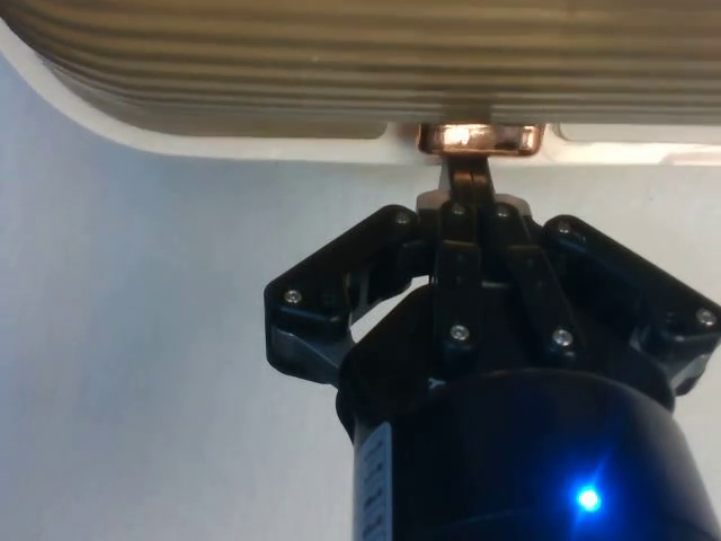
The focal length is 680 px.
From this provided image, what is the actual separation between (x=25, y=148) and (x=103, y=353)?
13.9cm

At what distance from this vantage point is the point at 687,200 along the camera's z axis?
429mm

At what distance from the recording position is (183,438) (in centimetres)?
48.7

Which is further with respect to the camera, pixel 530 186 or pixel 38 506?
pixel 38 506

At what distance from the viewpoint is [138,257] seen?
1.433 feet

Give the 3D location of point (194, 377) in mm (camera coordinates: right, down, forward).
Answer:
(-115, 65, 469)

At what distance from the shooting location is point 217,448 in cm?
49.1

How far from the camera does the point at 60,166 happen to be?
1.361 ft

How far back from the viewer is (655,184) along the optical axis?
42.5 cm

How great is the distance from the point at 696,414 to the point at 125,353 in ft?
1.305

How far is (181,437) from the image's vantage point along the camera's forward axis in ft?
1.598

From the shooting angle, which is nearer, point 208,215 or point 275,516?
point 208,215

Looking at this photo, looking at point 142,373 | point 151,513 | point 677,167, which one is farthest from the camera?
point 151,513

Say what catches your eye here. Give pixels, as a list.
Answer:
- small copper-coloured handle (480, 139)
- lid (338, 56)

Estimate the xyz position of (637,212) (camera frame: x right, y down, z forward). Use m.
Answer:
(0.172, -0.044, 0.432)

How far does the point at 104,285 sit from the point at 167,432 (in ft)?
0.378

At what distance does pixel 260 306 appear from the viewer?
1.480 ft

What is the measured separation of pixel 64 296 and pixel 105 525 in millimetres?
185
